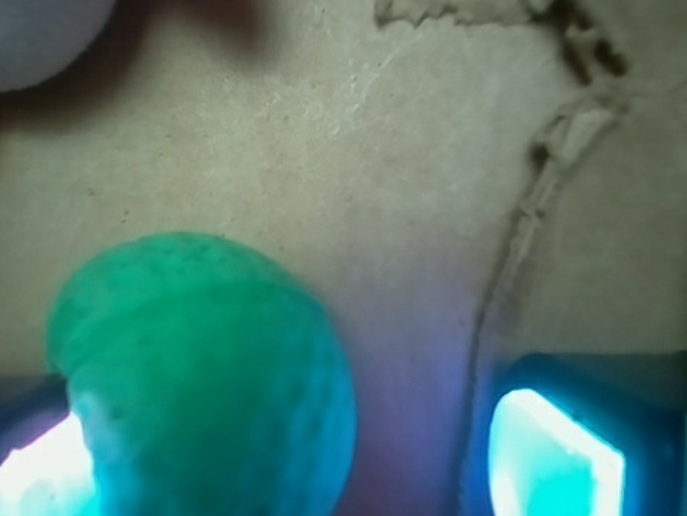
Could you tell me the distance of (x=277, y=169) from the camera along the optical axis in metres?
0.067

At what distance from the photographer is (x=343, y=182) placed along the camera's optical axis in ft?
0.221

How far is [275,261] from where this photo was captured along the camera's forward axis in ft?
0.221

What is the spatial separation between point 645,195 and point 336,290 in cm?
4.3

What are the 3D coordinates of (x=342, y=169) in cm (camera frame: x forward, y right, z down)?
(6.7, 0.0, -1.2)

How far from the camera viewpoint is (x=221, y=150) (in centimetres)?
6.7

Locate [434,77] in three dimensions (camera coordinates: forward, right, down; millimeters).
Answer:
(66, 13, -25)

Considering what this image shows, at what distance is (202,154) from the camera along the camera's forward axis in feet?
0.218

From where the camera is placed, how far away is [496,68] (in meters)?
0.066

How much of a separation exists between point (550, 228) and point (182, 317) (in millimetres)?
50

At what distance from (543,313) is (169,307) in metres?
0.049

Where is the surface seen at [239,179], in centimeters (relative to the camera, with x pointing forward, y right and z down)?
(6.7, -1.5, -1.1)

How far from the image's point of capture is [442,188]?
67 millimetres

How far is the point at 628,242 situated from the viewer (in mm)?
65

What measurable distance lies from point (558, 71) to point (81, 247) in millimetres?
73

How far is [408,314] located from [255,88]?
0.039 meters

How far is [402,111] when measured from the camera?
6.7 cm
